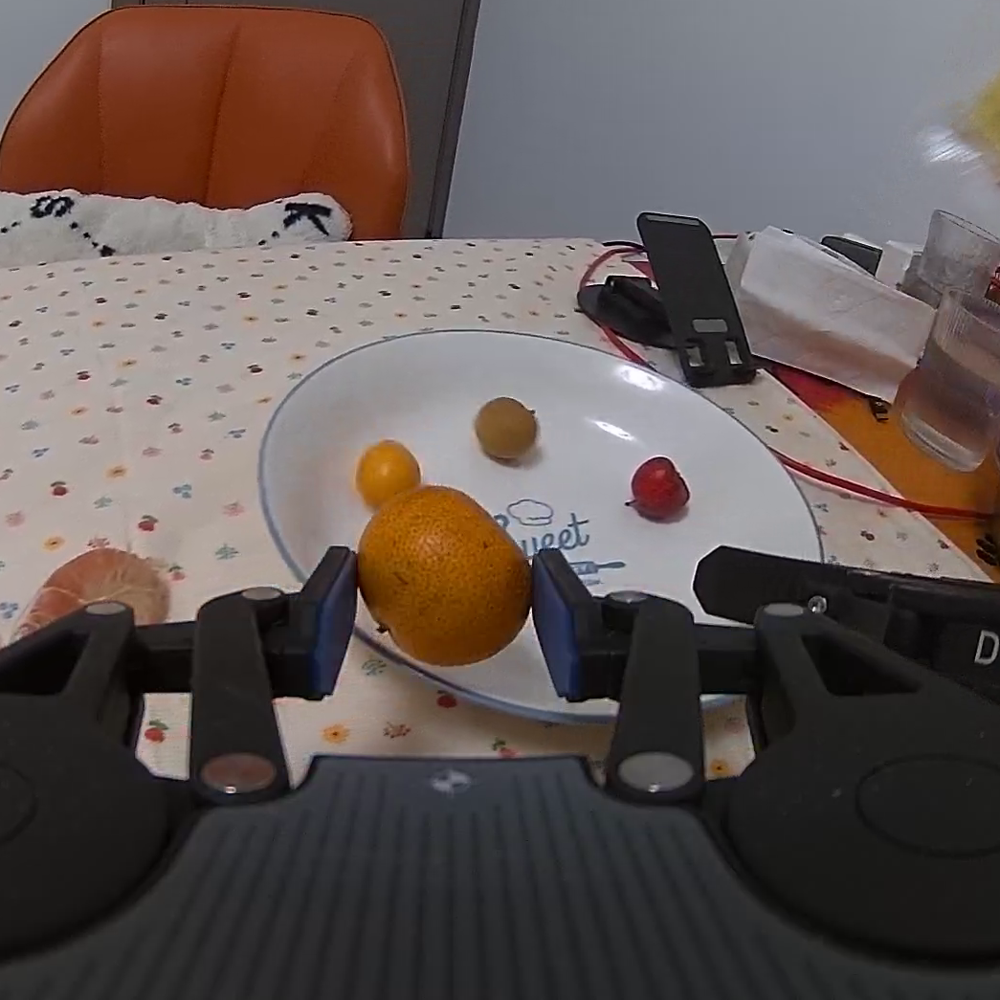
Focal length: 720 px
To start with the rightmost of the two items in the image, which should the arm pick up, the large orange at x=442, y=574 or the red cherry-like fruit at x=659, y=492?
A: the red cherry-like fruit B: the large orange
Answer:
A
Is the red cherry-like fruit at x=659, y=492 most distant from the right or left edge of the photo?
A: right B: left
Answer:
B
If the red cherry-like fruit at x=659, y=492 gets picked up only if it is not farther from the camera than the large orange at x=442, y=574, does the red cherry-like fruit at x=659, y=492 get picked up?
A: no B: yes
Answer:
A
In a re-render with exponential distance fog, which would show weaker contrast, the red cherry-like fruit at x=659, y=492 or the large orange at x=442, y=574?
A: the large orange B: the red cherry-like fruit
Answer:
B
